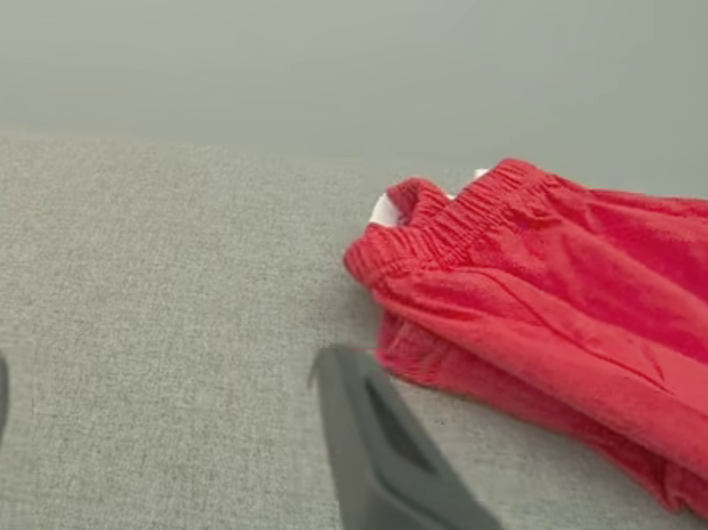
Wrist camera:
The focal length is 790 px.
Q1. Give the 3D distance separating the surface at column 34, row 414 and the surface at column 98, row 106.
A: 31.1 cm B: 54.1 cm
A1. B: 54.1 cm

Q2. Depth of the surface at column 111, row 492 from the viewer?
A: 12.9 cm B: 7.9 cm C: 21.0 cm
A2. C: 21.0 cm

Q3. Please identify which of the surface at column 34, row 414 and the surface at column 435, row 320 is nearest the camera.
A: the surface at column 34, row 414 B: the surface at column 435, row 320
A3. A: the surface at column 34, row 414

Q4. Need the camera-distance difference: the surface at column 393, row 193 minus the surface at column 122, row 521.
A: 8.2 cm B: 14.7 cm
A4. B: 14.7 cm

